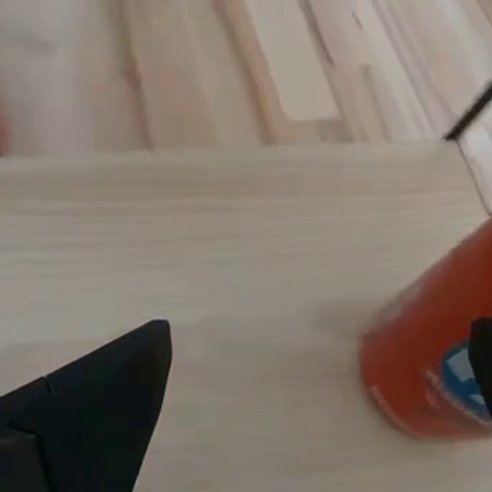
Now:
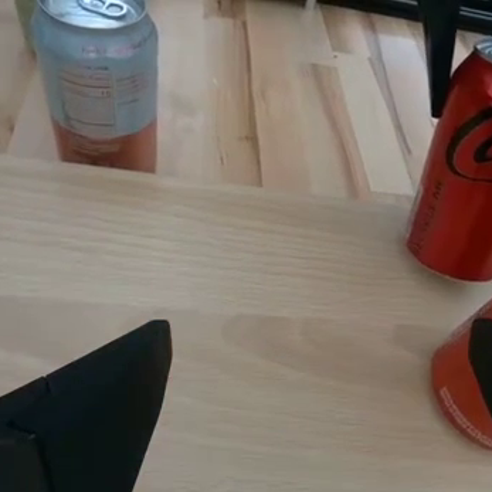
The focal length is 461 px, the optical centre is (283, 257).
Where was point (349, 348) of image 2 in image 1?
[264, 344]
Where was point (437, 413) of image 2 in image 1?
[374, 403]
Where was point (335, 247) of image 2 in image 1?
[237, 216]
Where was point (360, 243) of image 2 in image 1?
[269, 204]
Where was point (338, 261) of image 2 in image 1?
[242, 234]
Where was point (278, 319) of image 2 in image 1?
[172, 326]
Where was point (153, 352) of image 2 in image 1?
on the gripper
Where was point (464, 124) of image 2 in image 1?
moved
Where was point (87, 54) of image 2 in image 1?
out of view
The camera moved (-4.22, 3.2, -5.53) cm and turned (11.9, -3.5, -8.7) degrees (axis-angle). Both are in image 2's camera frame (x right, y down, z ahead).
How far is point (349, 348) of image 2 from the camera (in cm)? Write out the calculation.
Same point in image 1: (264, 344)
Lens distortion: small
With the camera's turn undone = (264, 344) rotated by (-11.9, 3.5, 8.7) degrees = (271, 446)
Disparity in y = 446 - 348 = 98 px
Pixels from centre = 446 - 257 = 189 px
Depth = (focal length * move down - pixels from centre * move ahead) / disparity = (461 * 3.2 - 189 * (-5.53)) / 98 = (1475.2 - (-1045.17)) / 98 = 2520.37 / 98 = 25.7 cm
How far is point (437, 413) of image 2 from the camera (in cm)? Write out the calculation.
Same point in image 1: (374, 403)
Lens distortion: small
With the camera's turn undone = (374, 403) rotated by (-11.9, 3.5, 8.7) degrees = (380, 537)
Disparity in y = 537 - 413 = 124 px
Pixels from centre = 537 - 257 = 280 px
Depth = (focal length * move down - pixels from centre * move ahead) / disparity = (461 * 3.2 - 280 * (-5.53)) / 124 = (1475.2 - (-1548.4)) / 124 = 3023.6 / 124 = 24.4 cm
